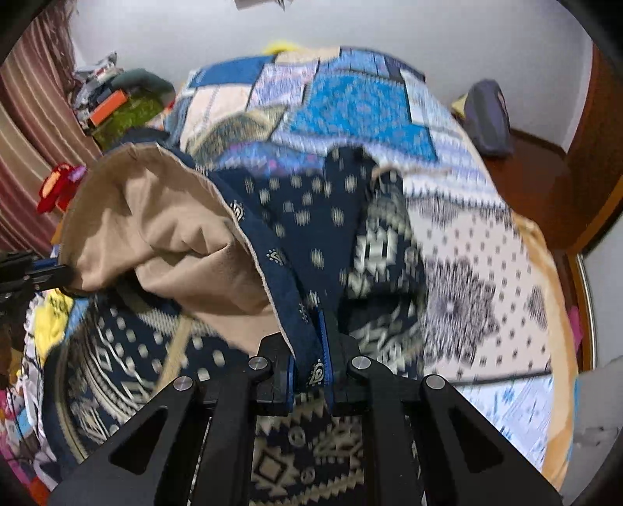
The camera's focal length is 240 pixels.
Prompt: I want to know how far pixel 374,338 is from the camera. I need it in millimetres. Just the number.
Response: 160

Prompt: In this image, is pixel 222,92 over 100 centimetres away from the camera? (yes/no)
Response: no

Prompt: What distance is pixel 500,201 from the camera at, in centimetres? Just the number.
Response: 24.0

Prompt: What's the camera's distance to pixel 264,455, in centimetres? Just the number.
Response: 9.8

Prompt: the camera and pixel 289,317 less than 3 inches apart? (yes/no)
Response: no

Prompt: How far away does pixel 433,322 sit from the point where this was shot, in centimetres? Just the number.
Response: 17.6

